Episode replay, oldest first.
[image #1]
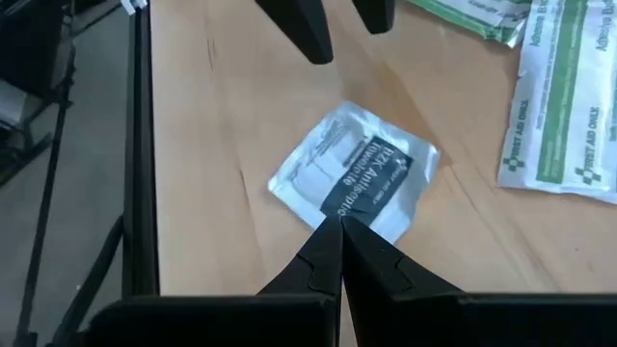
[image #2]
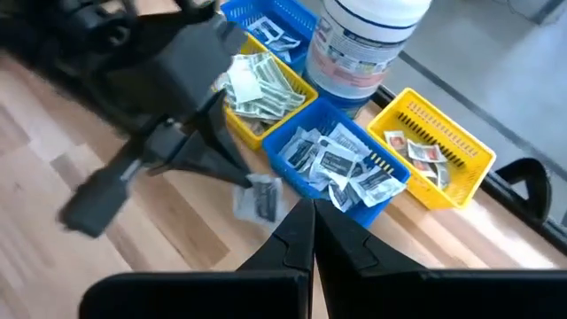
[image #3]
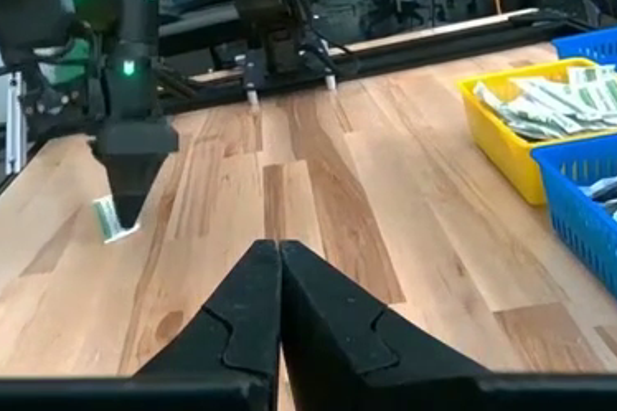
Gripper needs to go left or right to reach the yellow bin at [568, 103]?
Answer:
Right.
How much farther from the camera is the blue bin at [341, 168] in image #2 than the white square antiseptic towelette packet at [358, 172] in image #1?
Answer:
22.3 centimetres.
